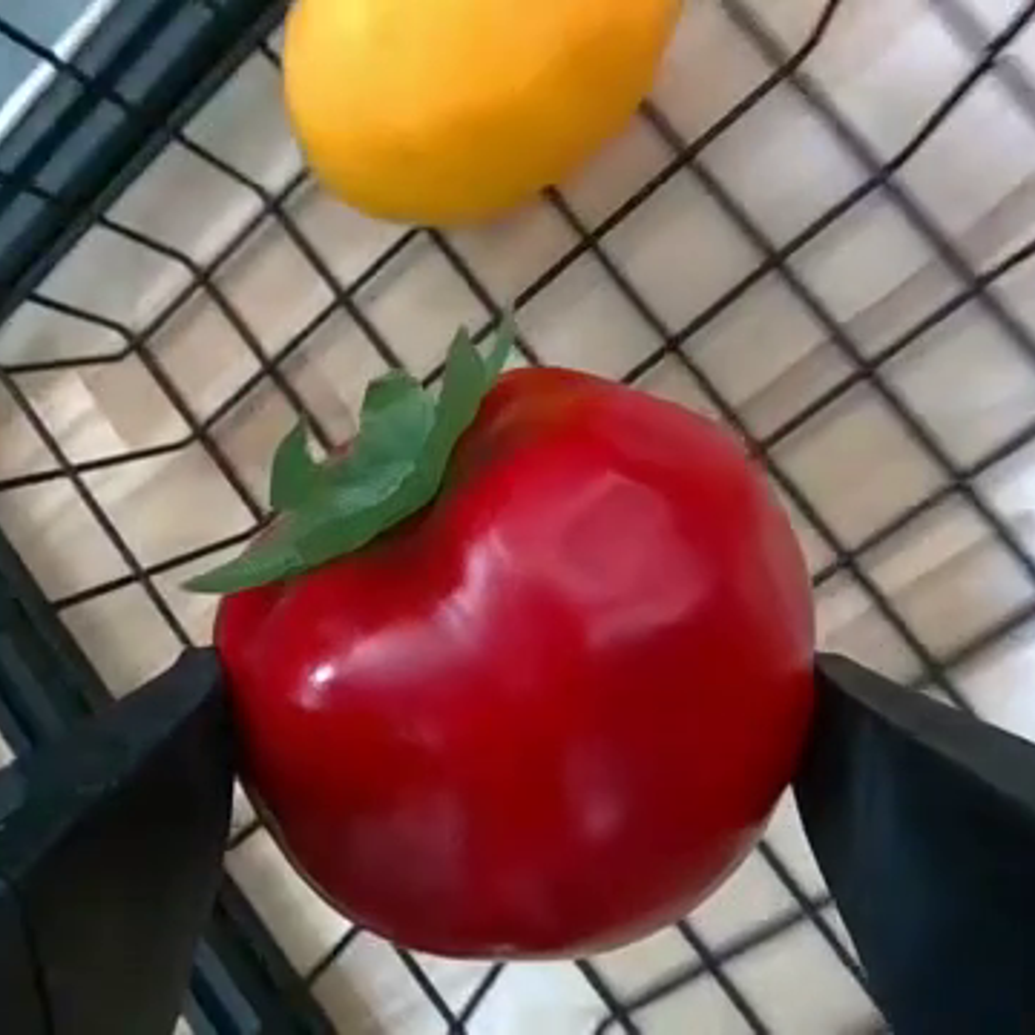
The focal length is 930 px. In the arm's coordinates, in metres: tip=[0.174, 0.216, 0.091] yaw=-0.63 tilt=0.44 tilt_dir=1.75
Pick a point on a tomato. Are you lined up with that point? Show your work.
Tomato: at (516, 668)
Going straight down, the gripper lands at: (517, 688)
Offset right in the picture ≈ 0.006 m
Offset up in the picture ≈ 0.007 m
Picture right, in the arm's axes = (cos(yaw), sin(yaw)) = (cos(-0.63), sin(-0.63)) = (0.808, -0.589)
Picture up, in the arm's axes = (-sin(yaw), cos(yaw)) = (0.589, 0.808)
Move = offset right * picture right + offset up * picture up = 0.006 * (0.808, -0.589) + 0.007 * (0.589, 0.808) = (0.009, 0.002) m
New position = tip + move = (0.174, 0.216) + (0.009, 0.002) = (0.183, 0.218) m
Length of the move = sqrt(0.009^2 + 0.002^2) = 0.009 m
Lined up (within 0.02 m)? 0.009 < 0.02, so yes
